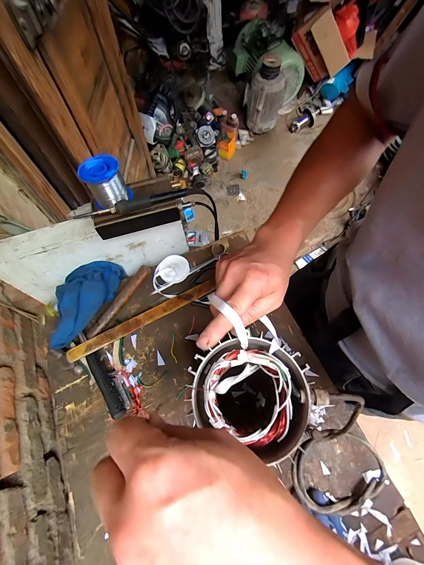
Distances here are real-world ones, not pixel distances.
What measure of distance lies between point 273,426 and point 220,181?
148.4cm

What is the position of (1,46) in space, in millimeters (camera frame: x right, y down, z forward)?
(-329, -367, 378)

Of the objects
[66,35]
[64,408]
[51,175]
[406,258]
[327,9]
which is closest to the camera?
[406,258]

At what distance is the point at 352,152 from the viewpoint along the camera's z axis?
12.08 inches

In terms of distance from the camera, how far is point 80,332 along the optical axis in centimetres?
45.0

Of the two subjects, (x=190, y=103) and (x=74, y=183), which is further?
(x=190, y=103)

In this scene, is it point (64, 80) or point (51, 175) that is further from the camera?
point (51, 175)

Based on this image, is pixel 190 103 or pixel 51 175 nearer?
pixel 51 175

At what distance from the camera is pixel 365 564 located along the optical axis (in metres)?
0.095

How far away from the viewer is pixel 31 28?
406mm

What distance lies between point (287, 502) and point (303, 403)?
186 millimetres

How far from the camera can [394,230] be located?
0.250 meters

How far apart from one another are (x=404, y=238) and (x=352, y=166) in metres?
0.128

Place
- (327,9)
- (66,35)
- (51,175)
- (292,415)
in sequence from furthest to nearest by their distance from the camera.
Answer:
1. (327,9)
2. (51,175)
3. (66,35)
4. (292,415)

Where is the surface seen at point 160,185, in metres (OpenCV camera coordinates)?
(-0.096, -0.182, 0.451)

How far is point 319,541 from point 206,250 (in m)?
0.485

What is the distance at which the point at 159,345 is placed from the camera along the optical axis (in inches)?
18.49

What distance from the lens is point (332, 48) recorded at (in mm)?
1191

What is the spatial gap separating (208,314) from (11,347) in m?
0.491

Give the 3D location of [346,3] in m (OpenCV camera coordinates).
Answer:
(0.592, -1.225, 1.066)

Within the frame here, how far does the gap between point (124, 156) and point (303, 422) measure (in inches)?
39.44

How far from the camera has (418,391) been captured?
0.230 metres

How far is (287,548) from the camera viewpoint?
9.4 centimetres
